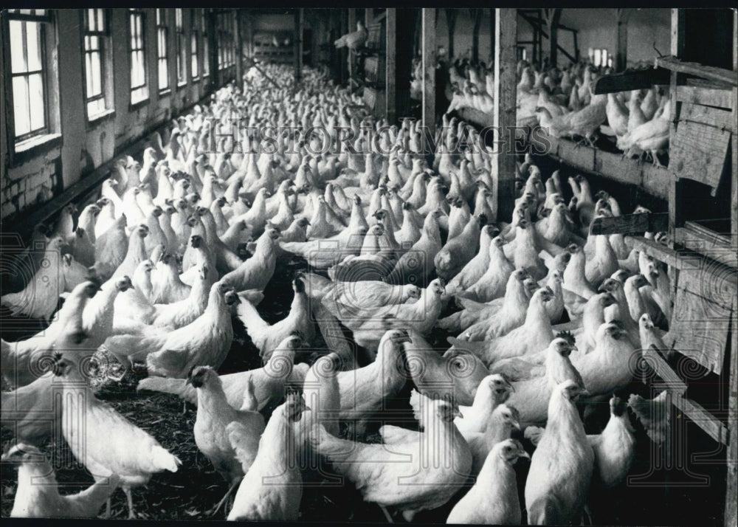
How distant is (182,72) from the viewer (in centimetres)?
1016

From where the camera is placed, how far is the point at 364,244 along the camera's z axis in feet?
17.4

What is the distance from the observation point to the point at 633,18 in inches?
592

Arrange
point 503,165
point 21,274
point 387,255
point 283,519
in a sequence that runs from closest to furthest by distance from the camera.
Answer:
1. point 283,519
2. point 21,274
3. point 387,255
4. point 503,165

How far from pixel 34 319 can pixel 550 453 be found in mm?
2587

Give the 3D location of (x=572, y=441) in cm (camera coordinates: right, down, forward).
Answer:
(83, 72, 339)

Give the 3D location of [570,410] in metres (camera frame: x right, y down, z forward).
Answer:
(0.83, 0.60, 3.43)

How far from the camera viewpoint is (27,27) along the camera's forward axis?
5.72m

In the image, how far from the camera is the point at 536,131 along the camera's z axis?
27.8 feet

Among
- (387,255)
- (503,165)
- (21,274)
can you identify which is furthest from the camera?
(503,165)

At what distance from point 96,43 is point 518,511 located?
5938 mm

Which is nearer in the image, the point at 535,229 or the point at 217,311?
the point at 217,311

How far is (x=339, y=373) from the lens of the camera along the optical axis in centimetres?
390

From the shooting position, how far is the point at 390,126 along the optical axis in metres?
8.66

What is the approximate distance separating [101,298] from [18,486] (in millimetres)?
1015

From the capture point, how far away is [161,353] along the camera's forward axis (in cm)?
416

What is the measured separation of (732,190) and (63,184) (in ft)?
15.8

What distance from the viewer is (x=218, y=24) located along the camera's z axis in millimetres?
11625

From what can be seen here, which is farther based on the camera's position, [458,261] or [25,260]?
[458,261]

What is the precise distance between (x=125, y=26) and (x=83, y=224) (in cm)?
308

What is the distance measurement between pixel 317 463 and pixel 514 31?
11.7ft

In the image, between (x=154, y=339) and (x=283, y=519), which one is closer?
(x=283, y=519)

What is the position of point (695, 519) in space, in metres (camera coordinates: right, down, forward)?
(1.38, 1.08, 3.52)
